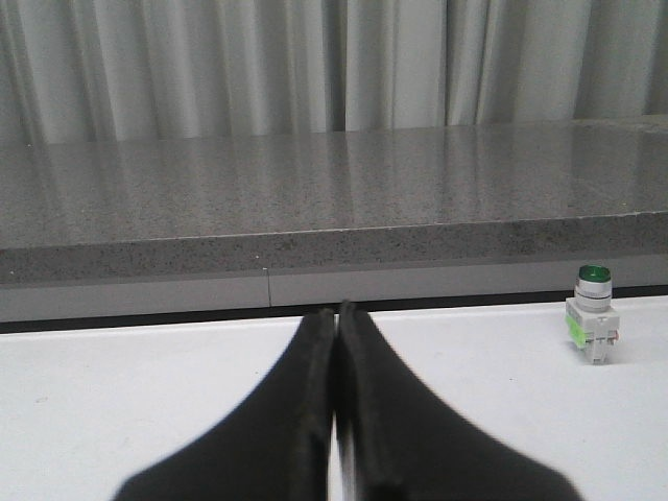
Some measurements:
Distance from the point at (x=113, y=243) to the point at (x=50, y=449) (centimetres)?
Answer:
approx. 19.7 cm
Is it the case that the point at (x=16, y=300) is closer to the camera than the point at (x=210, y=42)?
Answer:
yes
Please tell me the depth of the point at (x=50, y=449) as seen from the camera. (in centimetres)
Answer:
approx. 37.8 cm
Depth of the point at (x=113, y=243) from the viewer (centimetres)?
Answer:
approx. 50.9 cm
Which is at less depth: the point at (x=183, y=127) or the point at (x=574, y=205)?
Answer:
the point at (x=574, y=205)
